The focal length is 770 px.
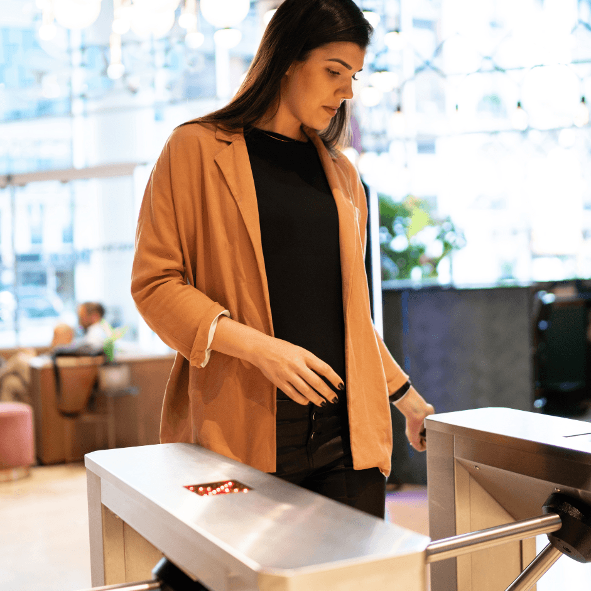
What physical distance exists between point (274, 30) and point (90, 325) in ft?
18.2

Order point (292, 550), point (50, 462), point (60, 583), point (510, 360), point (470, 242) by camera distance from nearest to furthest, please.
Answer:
point (292, 550) < point (60, 583) < point (510, 360) < point (50, 462) < point (470, 242)

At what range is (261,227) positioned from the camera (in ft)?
3.80

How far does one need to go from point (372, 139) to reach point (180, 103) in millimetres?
2269

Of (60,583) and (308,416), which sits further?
(60,583)

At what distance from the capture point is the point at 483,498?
139 centimetres

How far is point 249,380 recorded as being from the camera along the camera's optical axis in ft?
3.70

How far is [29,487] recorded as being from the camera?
5.07 m

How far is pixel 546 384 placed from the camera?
19.9 ft

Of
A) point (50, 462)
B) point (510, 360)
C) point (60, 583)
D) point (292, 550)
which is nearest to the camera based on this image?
point (292, 550)

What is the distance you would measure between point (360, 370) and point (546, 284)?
18.2 ft

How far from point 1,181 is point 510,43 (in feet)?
19.7

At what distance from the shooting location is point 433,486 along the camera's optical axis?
4.64 feet

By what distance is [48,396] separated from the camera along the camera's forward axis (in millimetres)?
5729

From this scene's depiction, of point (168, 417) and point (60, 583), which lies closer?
point (168, 417)

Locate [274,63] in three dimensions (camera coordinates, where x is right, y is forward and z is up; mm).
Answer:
(-33, 1202, 364)

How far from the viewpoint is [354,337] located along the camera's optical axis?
47.8 inches

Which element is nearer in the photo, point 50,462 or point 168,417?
point 168,417

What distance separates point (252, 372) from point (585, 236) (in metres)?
8.17

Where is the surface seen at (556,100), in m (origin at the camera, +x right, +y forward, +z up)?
(2.86, 8.40, 2.13)

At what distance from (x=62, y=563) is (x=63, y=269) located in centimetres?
603

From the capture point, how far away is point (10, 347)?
7536 millimetres

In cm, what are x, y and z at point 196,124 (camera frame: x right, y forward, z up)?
(-15, 118, 26)
